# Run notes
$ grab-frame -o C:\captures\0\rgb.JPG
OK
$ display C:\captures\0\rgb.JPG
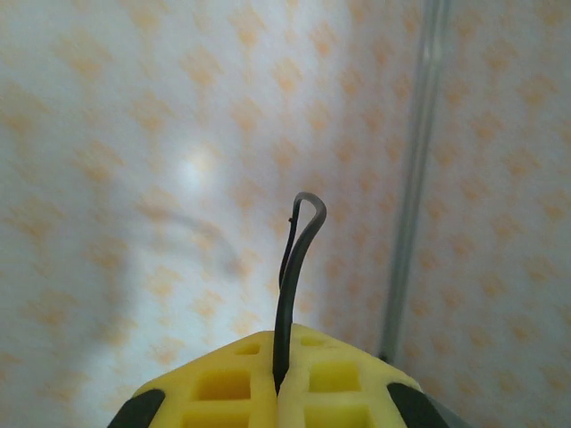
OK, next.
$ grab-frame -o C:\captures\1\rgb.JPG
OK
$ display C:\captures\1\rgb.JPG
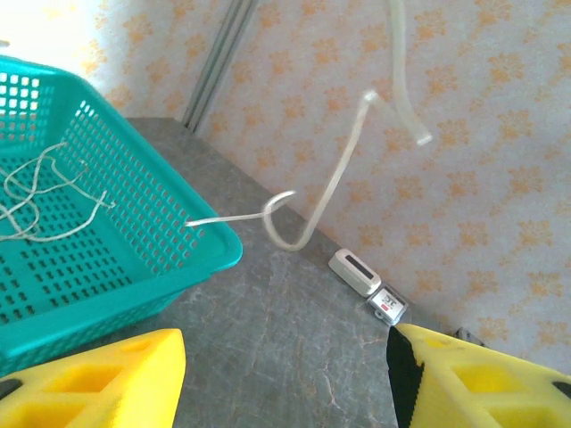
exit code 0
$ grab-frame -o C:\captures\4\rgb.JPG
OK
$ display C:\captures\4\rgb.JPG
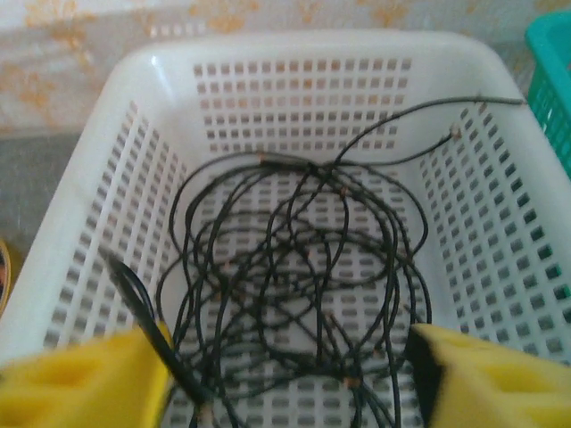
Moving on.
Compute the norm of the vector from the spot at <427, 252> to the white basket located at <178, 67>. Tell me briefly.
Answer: Somewhere around 23 cm.
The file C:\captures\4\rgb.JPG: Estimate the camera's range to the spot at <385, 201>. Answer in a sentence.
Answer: The spot at <385, 201> sits about 29 cm away.
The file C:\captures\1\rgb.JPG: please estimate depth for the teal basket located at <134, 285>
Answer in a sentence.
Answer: The camera is 23 cm from the teal basket located at <134, 285>.
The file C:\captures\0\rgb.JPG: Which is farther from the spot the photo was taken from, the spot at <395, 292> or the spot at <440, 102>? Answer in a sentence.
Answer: The spot at <395, 292> is further.
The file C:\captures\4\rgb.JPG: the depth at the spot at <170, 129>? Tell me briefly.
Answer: Looks like 28 cm.
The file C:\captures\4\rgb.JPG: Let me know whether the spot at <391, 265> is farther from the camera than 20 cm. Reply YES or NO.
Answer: YES
